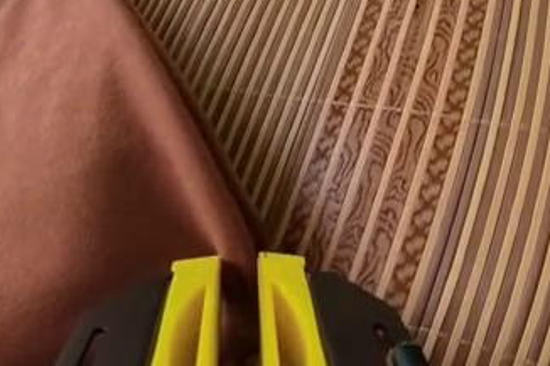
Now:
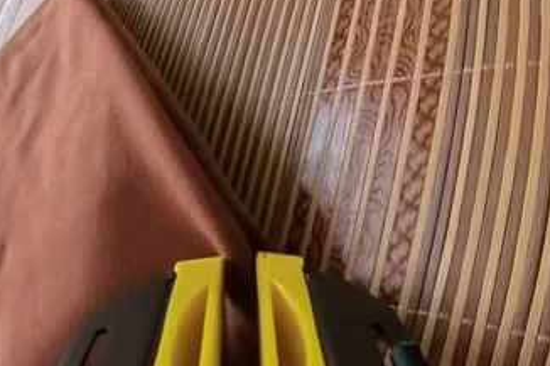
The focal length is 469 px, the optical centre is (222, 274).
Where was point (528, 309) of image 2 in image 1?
[520, 339]
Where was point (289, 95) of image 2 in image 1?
[295, 97]
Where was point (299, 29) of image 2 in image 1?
[312, 34]
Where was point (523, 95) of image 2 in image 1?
[534, 156]
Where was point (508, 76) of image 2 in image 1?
[522, 137]
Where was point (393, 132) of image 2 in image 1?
[408, 160]
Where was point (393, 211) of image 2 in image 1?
[403, 234]
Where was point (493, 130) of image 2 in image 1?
[503, 181]
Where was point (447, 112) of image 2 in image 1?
[463, 154]
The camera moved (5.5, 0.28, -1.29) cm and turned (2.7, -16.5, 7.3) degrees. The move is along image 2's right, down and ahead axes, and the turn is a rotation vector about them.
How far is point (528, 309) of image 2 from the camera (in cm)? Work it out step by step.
Same point in image 1: (520, 339)
Lens distortion: too large to triangulate
Estimated depth ≈ 12.4 cm
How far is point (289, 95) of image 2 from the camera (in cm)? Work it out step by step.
Same point in image 1: (295, 97)
Lens distortion: too large to triangulate
Estimated depth ≈ 22.0 cm
